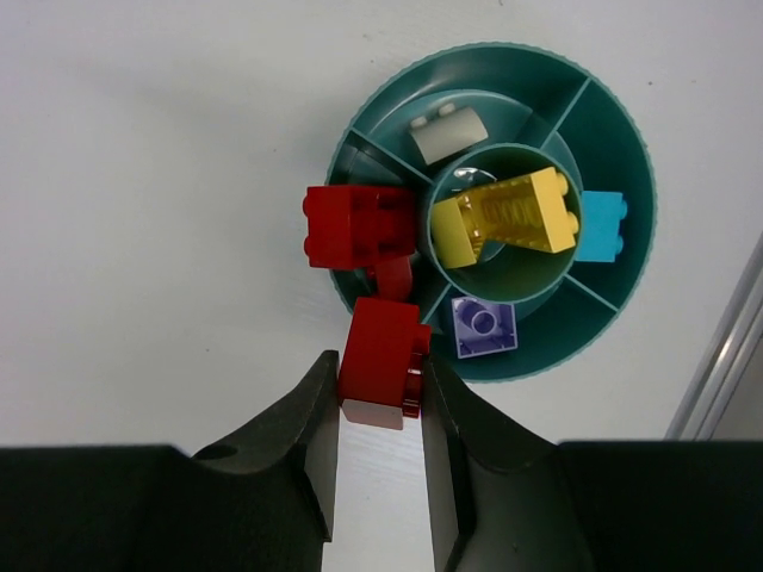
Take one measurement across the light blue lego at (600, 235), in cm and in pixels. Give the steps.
Actual size ≈ 3.0 cm
Edge pixels: (598, 261), (605, 192)
Size in the image = √((605 − 598)² + (261 − 192)²) = 69 px
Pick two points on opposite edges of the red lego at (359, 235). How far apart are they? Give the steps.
Actual size ≈ 3.1 cm
Edge pixels: (359, 186), (359, 267)
Size in the image = 267 − 186 = 81 px
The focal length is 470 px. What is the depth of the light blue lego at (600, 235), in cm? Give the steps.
Depth = focal length × actual size / size in the image = 470 × 3.0 / 69 = 20.4 cm
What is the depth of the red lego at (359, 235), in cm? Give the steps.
Depth = focal length × actual size / size in the image = 470 × 3.1 / 81 = 18.0 cm
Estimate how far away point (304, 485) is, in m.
0.070
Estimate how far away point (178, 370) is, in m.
0.310
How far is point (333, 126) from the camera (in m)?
0.282
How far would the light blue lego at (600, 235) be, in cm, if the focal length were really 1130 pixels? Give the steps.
Depth = focal length × actual size / size in the image = 1130 × 3.0 / 69 = 49.1 cm
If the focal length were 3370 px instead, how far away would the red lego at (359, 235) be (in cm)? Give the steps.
Depth = focal length × actual size / size in the image = 3370 × 3.1 / 81 = 129.0 cm
